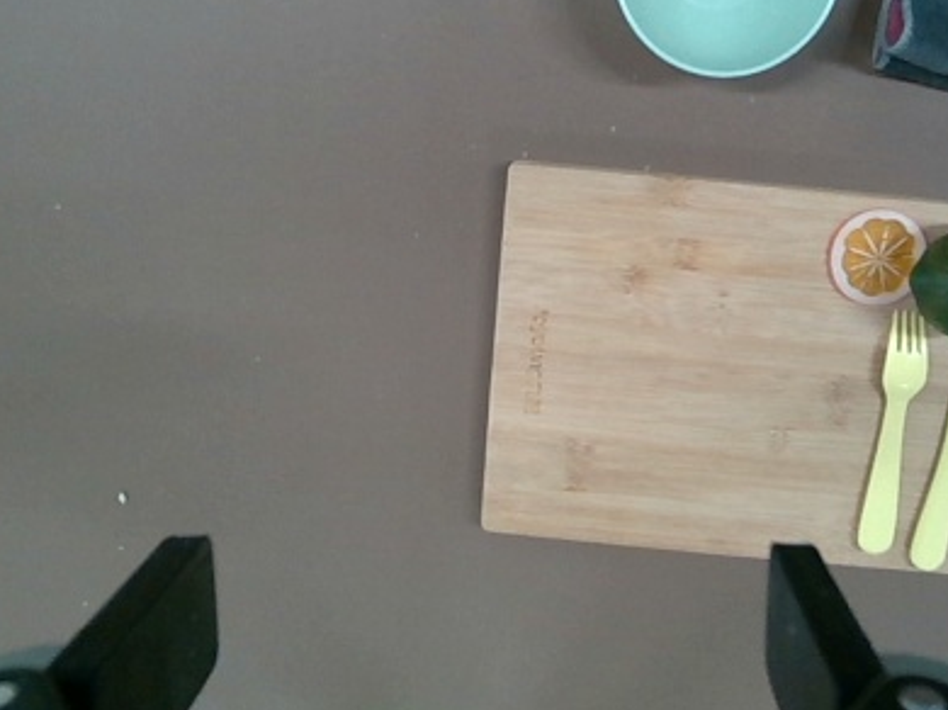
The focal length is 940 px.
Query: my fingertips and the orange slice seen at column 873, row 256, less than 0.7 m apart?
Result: Yes.
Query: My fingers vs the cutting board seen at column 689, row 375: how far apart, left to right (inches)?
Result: Right 3.6 in.
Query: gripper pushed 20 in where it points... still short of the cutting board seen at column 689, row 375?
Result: No.
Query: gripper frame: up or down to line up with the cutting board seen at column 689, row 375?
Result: Down.
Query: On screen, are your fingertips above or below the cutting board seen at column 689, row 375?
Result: Below.
